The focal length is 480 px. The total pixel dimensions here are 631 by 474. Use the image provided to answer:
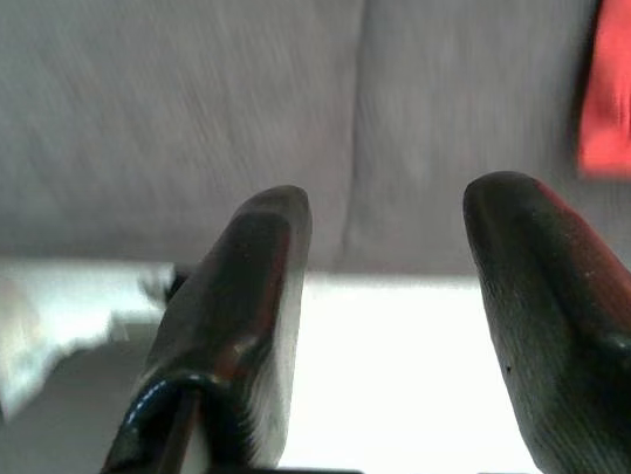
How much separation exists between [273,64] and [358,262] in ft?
0.494

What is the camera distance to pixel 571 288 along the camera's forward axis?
6.0 centimetres

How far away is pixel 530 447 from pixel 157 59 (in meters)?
0.214

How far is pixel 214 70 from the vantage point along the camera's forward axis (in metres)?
0.224

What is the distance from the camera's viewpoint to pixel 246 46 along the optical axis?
8.81 inches

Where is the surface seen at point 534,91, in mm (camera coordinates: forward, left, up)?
(239, -114, 76)

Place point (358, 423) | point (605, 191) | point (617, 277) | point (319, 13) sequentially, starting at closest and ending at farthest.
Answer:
point (617, 277)
point (319, 13)
point (605, 191)
point (358, 423)

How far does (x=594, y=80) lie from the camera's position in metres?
0.205

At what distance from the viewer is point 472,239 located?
91mm

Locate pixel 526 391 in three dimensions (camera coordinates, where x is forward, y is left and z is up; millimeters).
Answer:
(69, -31, -23)

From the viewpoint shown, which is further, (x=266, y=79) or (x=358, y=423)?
(x=358, y=423)

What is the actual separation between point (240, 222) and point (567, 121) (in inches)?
9.15

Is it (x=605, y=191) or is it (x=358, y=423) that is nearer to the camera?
(x=605, y=191)

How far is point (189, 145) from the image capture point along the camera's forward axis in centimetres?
23.7

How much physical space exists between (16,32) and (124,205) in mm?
93

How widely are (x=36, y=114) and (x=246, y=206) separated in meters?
0.188

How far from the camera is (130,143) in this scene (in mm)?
231

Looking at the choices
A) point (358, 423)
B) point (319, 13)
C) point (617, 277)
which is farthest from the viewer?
point (358, 423)

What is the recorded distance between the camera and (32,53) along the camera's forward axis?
0.681 feet

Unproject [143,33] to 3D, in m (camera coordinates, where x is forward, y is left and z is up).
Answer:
(0.212, 0.079, 0.093)

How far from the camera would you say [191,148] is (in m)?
0.237

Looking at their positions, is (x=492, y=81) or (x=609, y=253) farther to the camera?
(x=492, y=81)

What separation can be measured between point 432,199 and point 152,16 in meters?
0.174
